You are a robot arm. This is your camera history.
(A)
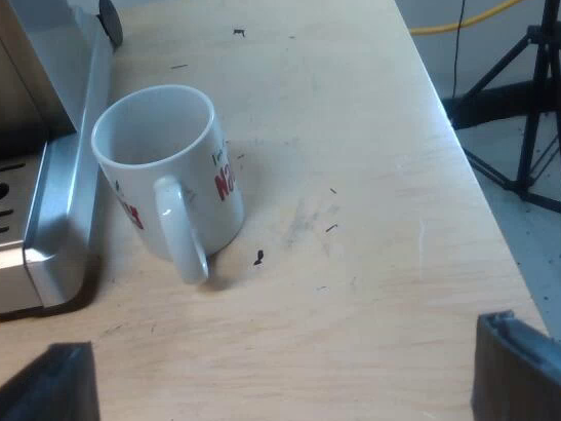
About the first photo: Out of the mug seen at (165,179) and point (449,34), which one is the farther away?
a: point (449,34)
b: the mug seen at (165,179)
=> a
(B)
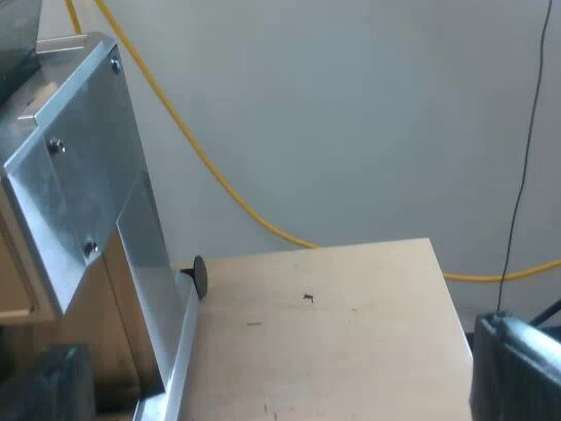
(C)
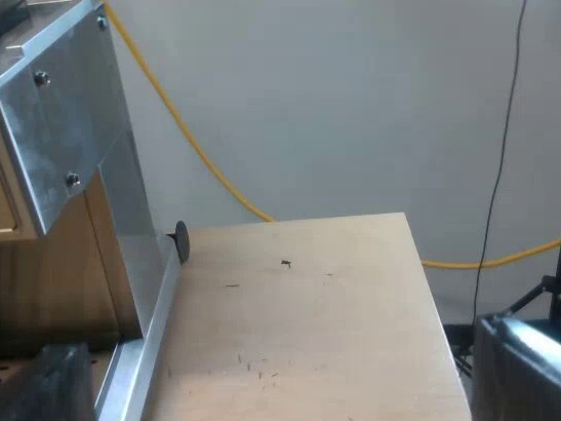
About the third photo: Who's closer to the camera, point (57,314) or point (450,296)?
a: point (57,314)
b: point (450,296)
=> a
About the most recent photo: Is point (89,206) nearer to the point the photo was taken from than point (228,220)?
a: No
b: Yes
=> b
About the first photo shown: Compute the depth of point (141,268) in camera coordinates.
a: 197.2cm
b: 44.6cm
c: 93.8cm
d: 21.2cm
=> b
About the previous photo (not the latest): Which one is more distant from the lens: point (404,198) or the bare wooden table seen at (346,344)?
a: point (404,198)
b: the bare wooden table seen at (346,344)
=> a
